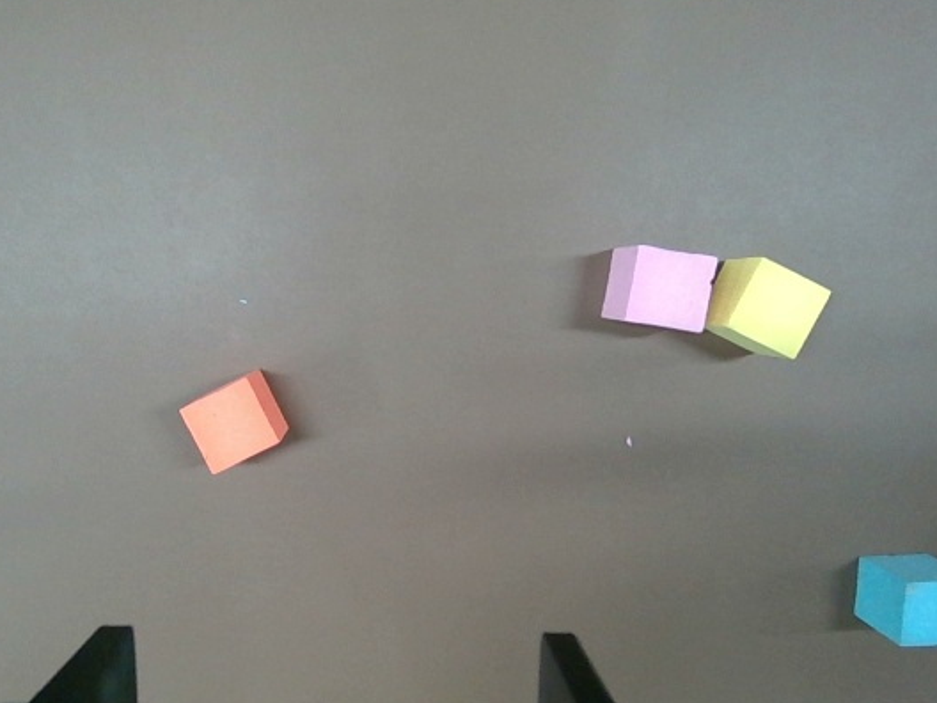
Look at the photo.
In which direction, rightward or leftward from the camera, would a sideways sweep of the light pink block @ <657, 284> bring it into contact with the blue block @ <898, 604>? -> rightward
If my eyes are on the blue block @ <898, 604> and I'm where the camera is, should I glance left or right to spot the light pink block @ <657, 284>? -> left
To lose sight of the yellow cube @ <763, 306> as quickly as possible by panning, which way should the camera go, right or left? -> left
